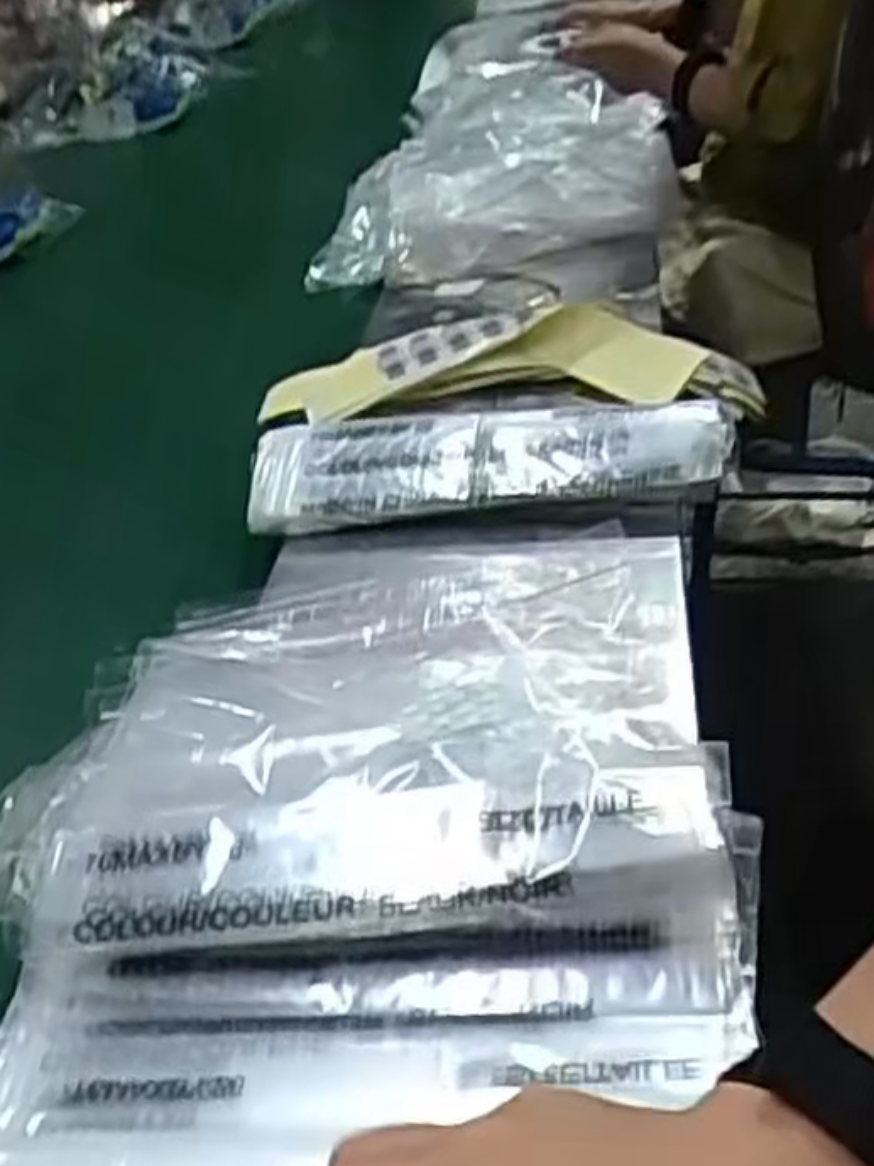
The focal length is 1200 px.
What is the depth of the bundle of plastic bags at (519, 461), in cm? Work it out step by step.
Edges: (249, 486), (736, 435)
True span: about 30.2 cm
Span in pixels = sqrt((736 - 249)^2 + (486 - 435)^2) = 490 px
Depth = focal length * true span / span in pixels = 1200 * 30.2 / 490 = 74.0 cm
